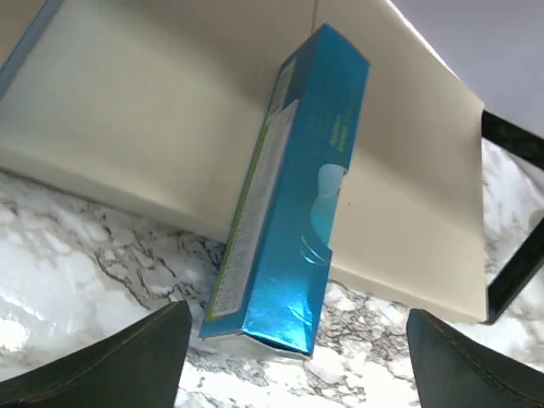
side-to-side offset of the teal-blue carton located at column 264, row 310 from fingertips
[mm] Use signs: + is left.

15

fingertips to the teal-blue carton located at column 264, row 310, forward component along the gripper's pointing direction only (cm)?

2.2

